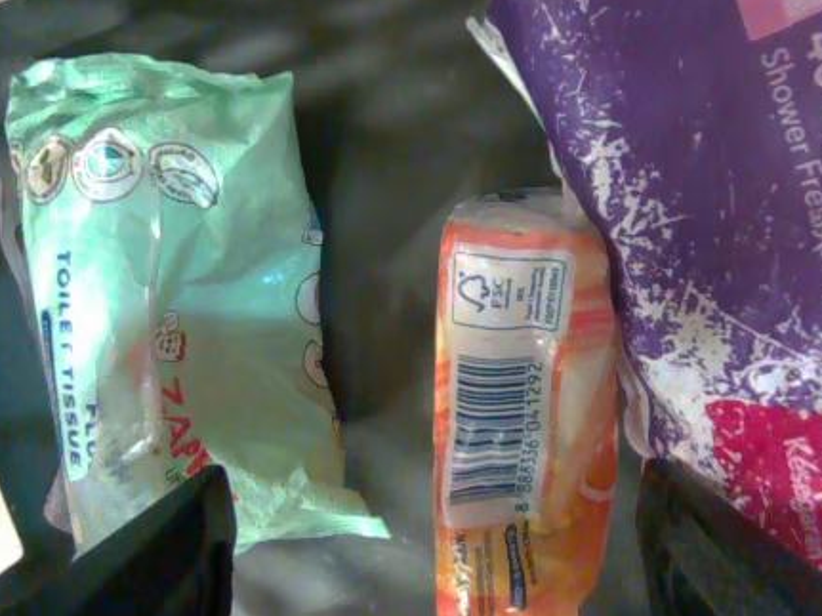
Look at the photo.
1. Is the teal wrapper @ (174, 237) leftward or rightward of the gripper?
Left
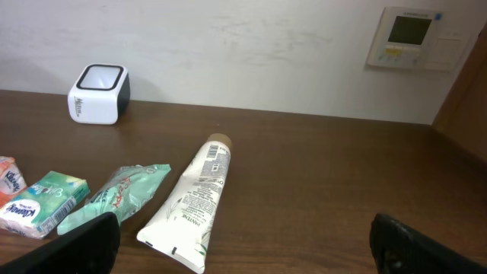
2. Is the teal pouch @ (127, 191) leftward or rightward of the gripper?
Left
